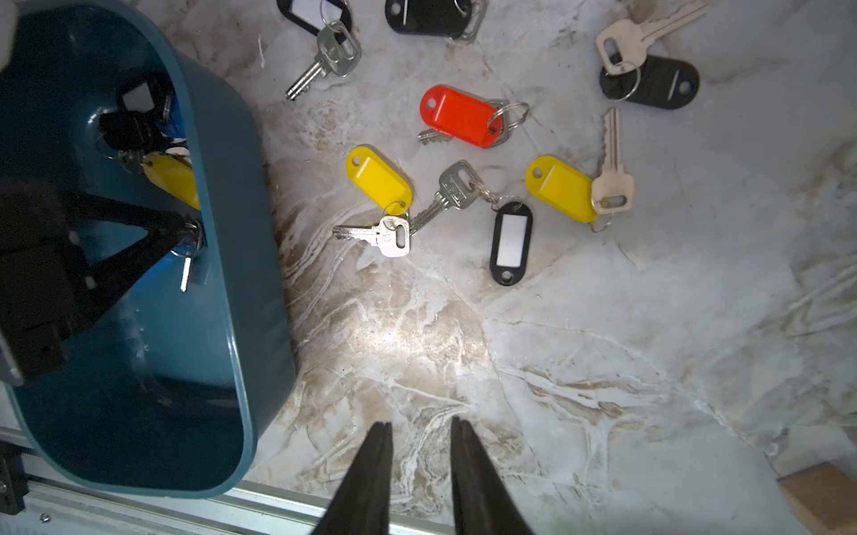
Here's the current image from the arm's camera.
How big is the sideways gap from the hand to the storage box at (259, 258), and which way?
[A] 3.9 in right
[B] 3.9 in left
[B] 3.9 in left
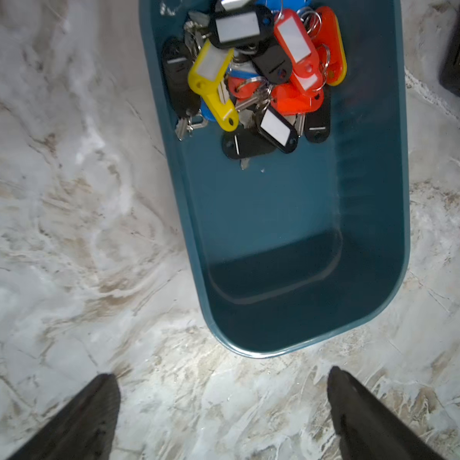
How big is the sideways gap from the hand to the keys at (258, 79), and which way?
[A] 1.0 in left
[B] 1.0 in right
[B] 1.0 in right
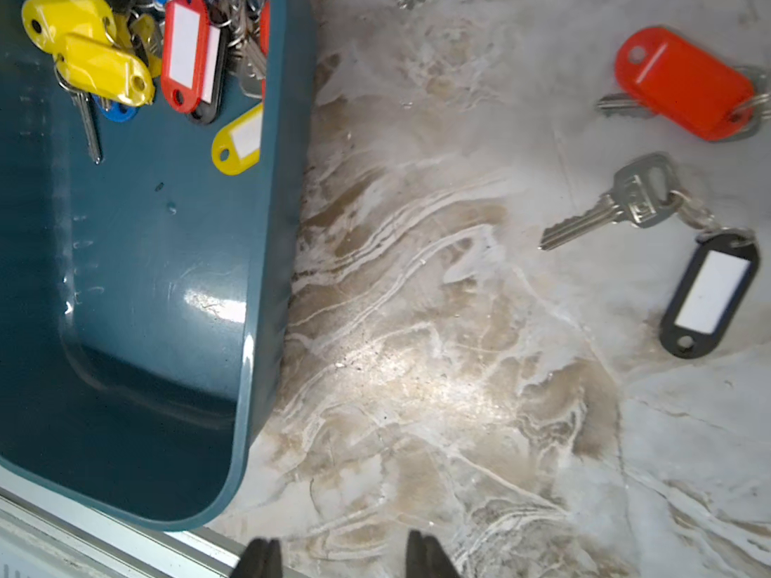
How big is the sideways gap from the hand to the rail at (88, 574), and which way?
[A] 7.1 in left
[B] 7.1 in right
[A] 7.1 in left
